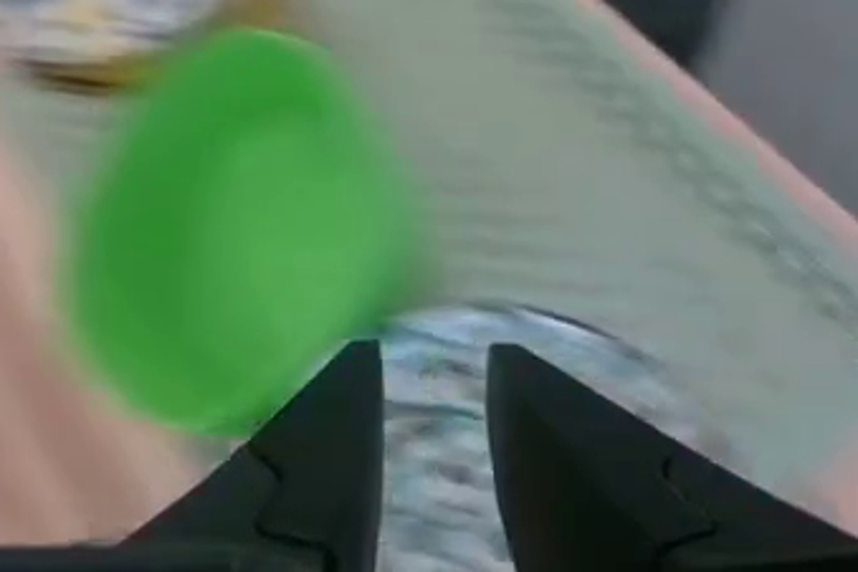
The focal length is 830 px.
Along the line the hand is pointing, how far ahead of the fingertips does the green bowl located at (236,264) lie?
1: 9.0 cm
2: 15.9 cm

2: 15.9 cm

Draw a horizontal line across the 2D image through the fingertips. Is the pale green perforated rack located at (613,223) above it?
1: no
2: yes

2: yes

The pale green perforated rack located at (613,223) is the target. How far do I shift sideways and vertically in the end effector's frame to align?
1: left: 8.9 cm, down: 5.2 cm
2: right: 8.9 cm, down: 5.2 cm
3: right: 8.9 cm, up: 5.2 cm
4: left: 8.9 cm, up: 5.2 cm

2: right: 8.9 cm, down: 5.2 cm

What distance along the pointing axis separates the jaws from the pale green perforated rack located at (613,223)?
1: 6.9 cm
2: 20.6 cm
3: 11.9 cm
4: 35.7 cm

2: 20.6 cm

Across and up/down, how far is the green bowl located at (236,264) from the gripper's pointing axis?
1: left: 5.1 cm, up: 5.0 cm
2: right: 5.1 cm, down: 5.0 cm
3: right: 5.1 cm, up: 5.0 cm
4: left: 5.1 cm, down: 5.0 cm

4: left: 5.1 cm, down: 5.0 cm

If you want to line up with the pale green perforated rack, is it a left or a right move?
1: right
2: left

1: right

